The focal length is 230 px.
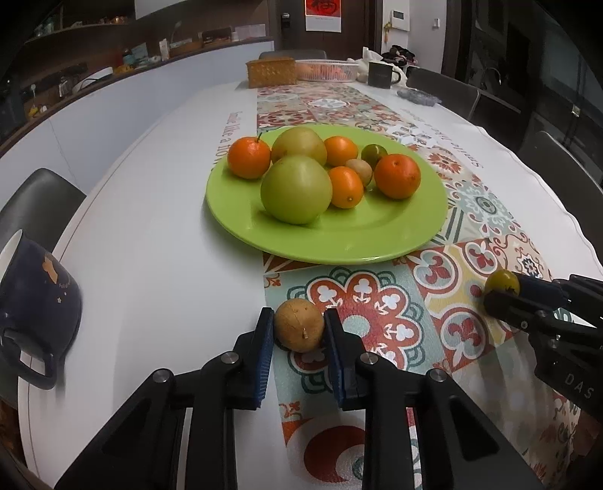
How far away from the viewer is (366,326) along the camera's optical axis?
4.97 inches

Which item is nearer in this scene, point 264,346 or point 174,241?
point 264,346

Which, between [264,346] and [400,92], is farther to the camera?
[400,92]

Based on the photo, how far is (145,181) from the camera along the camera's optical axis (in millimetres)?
247

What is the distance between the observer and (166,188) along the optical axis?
0.23m

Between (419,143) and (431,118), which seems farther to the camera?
(431,118)

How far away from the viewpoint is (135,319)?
0.425 ft

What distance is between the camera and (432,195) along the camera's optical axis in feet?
0.57

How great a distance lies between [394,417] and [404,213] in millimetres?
152

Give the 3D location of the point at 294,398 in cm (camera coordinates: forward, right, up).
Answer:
(10.3, -0.2, -7.3)

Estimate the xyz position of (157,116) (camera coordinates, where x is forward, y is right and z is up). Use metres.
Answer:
(1.190, -1.000, 0.986)

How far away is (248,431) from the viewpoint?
91 mm

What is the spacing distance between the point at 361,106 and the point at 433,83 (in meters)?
0.50

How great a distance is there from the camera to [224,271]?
15.4 cm

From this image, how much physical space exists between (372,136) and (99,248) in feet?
1.10

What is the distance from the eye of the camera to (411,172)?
6.52 inches

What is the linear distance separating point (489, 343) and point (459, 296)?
0.04 metres

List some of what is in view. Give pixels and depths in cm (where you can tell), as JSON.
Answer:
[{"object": "small brown round fruit", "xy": [299, 330], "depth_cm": 10.5}, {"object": "green plate", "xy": [339, 241], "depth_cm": 14.6}, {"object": "dark blue mug", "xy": [34, 302]}]
